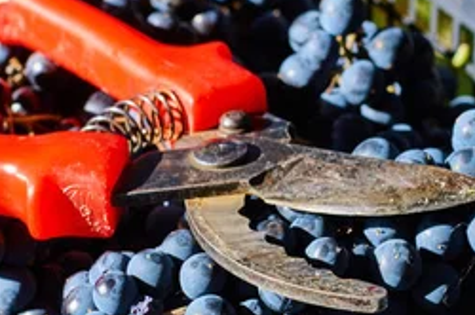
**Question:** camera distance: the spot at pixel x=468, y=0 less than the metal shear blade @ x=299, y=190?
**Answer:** No.

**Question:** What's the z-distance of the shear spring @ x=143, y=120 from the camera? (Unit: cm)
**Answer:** About 59.1 centimetres.

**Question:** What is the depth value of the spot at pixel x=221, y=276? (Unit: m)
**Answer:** About 0.545 metres.

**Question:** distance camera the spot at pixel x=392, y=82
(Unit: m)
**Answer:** About 0.644 metres.

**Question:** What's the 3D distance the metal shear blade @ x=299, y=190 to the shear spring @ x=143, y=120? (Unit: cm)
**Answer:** About 6.0 centimetres.

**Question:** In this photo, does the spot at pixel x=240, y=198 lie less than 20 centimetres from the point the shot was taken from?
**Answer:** No.

